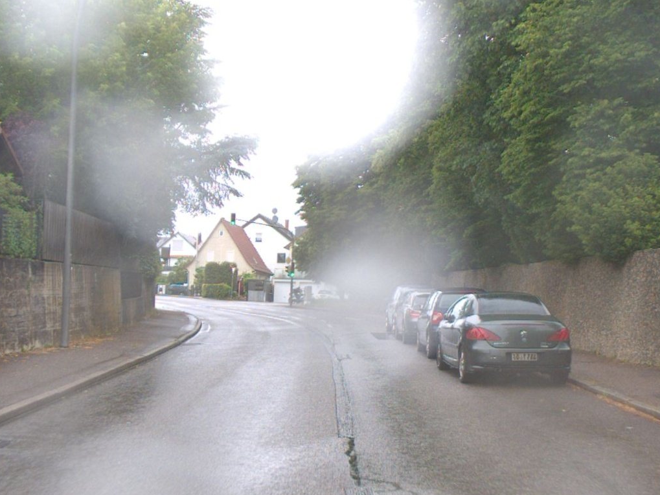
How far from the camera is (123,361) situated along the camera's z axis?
19.1 metres

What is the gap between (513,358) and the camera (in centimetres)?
1597

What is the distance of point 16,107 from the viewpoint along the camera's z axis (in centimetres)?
2621

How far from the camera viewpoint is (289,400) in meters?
13.6

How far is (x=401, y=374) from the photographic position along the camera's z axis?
18505 mm

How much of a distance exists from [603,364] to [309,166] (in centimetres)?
4699

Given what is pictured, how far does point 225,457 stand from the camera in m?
9.32

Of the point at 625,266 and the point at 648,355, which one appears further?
the point at 625,266

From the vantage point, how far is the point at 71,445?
1020cm

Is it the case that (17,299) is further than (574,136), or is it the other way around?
(574,136)

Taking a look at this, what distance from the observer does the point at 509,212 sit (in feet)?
105

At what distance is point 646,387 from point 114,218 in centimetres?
1911

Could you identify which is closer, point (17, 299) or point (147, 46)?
point (17, 299)

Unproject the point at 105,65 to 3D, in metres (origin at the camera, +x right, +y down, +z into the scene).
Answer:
(-5.41, -4.17, 25.48)

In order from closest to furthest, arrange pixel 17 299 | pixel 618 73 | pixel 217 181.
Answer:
pixel 17 299, pixel 618 73, pixel 217 181

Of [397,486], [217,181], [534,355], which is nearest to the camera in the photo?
[397,486]

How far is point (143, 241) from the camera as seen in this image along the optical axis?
3463 centimetres

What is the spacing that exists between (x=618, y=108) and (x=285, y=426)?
47.8 feet

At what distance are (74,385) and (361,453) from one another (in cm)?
673

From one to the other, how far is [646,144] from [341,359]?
8068 mm

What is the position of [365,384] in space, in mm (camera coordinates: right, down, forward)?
(549, 2025, 16129)

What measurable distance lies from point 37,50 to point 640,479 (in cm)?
2013

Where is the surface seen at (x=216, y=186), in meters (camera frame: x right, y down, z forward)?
(-5.92, -3.00, 54.74)
